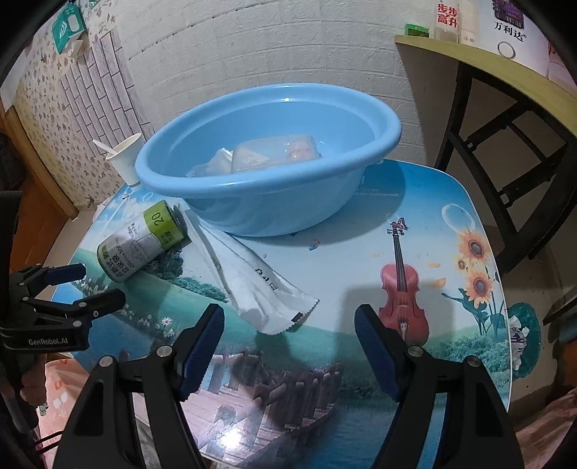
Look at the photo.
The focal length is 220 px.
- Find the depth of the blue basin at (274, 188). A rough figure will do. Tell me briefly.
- The depth of the blue basin at (274, 188) is 108 millimetres.
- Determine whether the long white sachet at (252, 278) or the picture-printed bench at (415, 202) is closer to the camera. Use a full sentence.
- Comparing the long white sachet at (252, 278) with the picture-printed bench at (415, 202), the nearer to the camera is the long white sachet.
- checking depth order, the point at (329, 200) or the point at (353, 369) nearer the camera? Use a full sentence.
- Of the two, the point at (329, 200) and the point at (353, 369), the one nearest the camera is the point at (353, 369).
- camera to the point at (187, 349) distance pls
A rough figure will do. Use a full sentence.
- The point at (187, 349) appears at a camera distance of 74 millimetres.
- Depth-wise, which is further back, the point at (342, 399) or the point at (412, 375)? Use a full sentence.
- Of the point at (342, 399) and the point at (412, 375), the more remote from the camera is the point at (342, 399).
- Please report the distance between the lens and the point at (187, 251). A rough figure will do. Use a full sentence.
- In camera coordinates, the point at (187, 251) has a depth of 208 millimetres.
